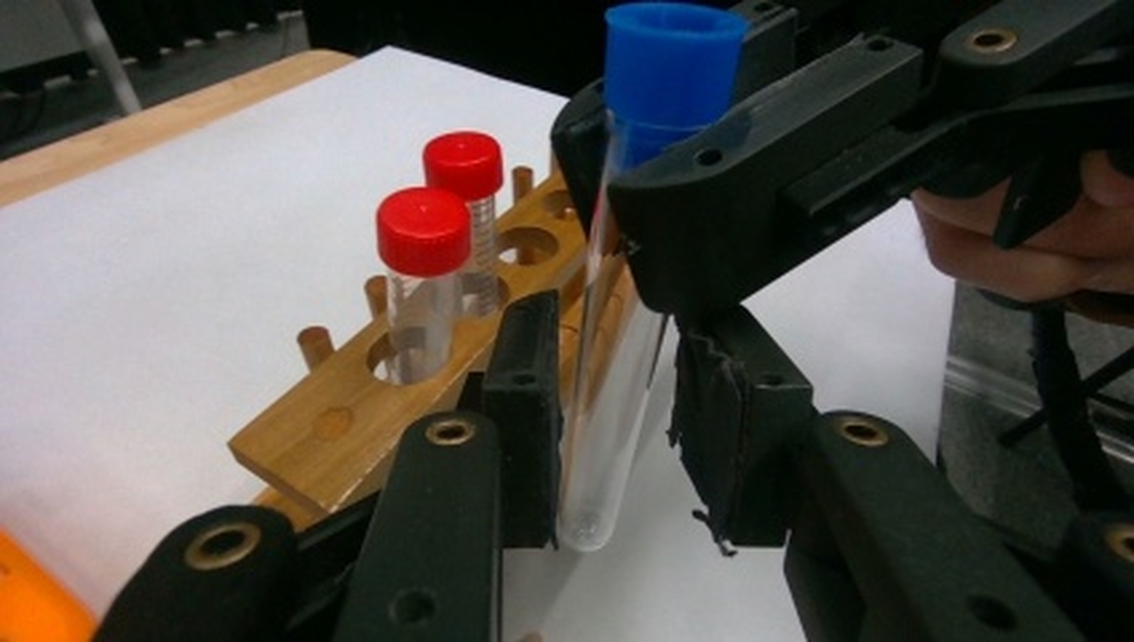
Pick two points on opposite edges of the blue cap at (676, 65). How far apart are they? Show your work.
True size ≈ 1.7 cm
Endpoints: (605, 65), (736, 65)
Apparent size = 736 - 605 = 131 px
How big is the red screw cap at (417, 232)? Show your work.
True size ≈ 1.9 cm
Endpoints: (378, 232), (469, 232)
Apparent size = 469 - 378 = 91 px
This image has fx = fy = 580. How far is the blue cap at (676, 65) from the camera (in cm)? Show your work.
Depth = focal length · true size / apparent size = 580 · 1.7 / 131 = 7.5 cm
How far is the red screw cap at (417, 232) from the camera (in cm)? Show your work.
Depth = focal length · true size / apparent size = 580 · 1.9 / 91 = 12.1 cm
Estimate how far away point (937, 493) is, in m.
0.059
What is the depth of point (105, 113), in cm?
167.5
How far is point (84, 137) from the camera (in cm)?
43.5
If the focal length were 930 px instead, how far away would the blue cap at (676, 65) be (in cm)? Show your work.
Depth = focal length · true size / apparent size = 930 · 1.7 / 131 = 12.1 cm
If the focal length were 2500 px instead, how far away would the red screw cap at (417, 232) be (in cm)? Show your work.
Depth = focal length · true size / apparent size = 2500 · 1.9 / 91 = 52.2 cm
